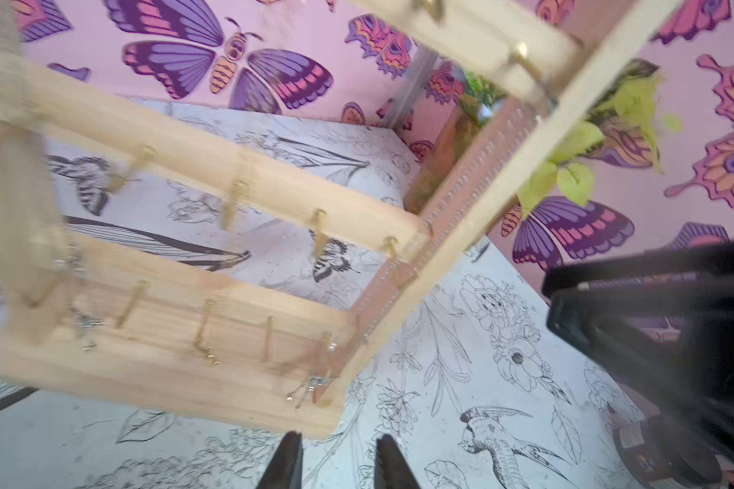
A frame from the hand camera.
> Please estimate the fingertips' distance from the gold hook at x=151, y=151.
The gold hook at x=151, y=151 is 5.3 in away.
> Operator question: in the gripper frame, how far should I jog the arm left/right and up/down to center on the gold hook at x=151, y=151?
It's 3.2 in left and 2.7 in up.
